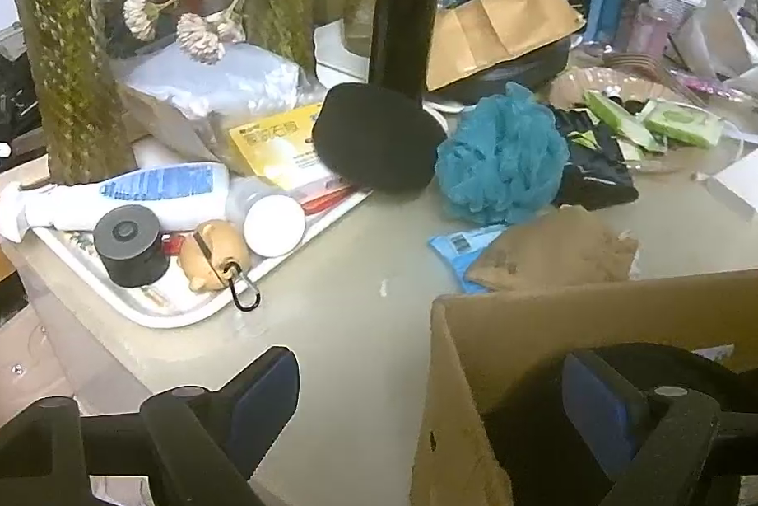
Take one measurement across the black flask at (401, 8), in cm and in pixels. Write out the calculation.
True size ~ 6.0 cm
Opposite edges: (376, 5), (435, 13)
Size in pixels = sqrt((435 - 376)**2 + (13 - 5)**2) = 60 px
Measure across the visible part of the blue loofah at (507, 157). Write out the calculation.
True size ~ 12.2 cm
Opposite edges: (456, 209), (551, 114)
Size in pixels = sqrt((551 - 456)**2 + (209 - 114)**2) = 134 px
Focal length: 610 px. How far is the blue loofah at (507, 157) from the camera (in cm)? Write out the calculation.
Distance from the camera = focal length * true size / size in pixels = 610 * 12.2 / 134 = 55.5 cm
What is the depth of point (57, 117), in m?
0.463
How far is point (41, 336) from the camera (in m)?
0.673
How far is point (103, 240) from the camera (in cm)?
43.6
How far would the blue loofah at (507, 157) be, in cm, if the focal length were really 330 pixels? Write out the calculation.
Distance from the camera = focal length * true size / size in pixels = 330 * 12.2 / 134 = 30.0 cm
